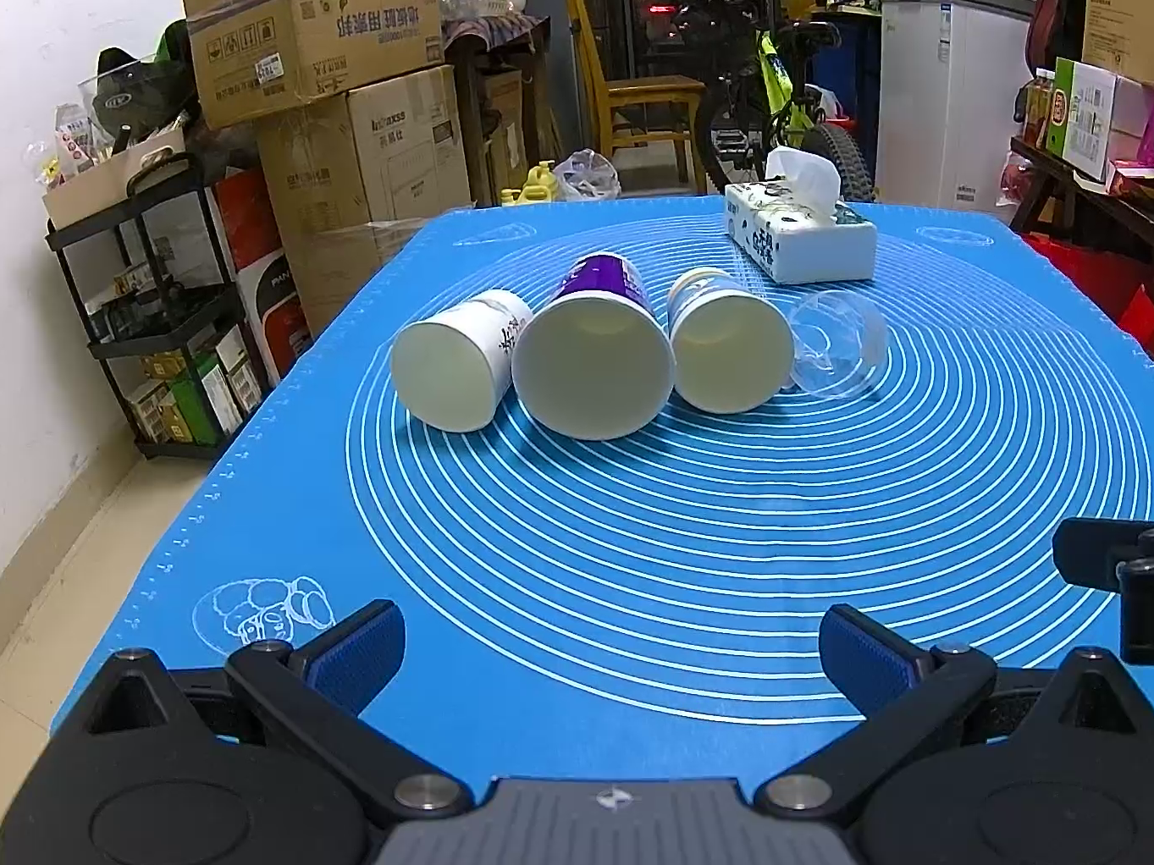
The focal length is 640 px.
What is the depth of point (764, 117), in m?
1.416
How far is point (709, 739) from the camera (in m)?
0.200
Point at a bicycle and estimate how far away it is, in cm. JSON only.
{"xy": [753, 92], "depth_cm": 141.4}
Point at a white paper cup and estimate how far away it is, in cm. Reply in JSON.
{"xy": [452, 360], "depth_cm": 32.2}
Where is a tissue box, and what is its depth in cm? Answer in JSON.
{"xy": [800, 245], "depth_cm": 44.7}
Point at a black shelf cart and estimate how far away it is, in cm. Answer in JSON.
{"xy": [217, 302], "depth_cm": 98.4}
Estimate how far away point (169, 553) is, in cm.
28.2
